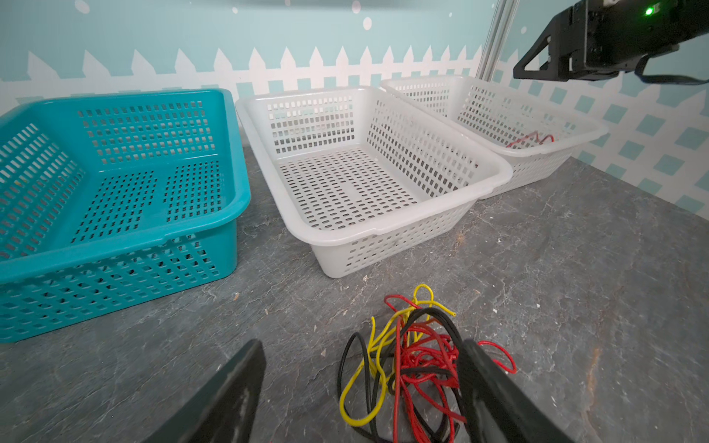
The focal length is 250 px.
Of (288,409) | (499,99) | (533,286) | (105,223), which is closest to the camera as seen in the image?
(288,409)

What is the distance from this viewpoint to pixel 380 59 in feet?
1.918

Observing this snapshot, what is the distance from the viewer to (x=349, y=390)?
20.8 centimetres

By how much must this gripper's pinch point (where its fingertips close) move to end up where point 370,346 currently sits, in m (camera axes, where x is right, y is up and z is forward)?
(0.010, -0.054, 0.115)

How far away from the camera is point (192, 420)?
6.2cm

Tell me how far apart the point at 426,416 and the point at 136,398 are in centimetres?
23.1

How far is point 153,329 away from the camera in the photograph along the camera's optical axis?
23.5cm

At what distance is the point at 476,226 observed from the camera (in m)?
0.369

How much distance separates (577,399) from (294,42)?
2.050ft

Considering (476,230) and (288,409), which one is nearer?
(288,409)

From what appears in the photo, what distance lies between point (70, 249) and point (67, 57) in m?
0.392

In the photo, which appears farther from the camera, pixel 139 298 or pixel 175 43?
pixel 175 43

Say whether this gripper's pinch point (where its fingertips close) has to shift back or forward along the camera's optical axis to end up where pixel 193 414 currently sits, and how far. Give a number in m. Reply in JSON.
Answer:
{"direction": "back", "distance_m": 0.031}

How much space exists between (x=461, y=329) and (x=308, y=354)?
0.153 meters

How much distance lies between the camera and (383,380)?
173 millimetres

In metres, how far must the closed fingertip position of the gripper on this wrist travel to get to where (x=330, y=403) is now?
0.144

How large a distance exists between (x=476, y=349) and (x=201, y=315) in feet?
0.863

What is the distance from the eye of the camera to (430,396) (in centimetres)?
20.9

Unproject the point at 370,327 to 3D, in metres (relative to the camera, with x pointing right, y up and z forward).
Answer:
(0.012, -0.107, 0.249)

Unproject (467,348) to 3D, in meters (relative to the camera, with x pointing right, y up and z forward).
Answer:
(0.036, -0.042, 0.082)

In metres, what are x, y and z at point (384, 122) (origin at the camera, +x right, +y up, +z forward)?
(0.047, 0.160, 0.467)

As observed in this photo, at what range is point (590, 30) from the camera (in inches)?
10.32

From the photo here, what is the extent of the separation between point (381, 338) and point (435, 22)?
2.215 ft

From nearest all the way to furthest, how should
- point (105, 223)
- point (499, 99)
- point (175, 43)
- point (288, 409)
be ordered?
1. point (288, 409)
2. point (105, 223)
3. point (175, 43)
4. point (499, 99)

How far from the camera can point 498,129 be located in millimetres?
555

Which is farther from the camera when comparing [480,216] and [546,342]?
[480,216]

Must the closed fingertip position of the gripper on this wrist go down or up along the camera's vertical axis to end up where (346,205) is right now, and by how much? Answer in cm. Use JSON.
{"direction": "up", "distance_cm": 6.2}
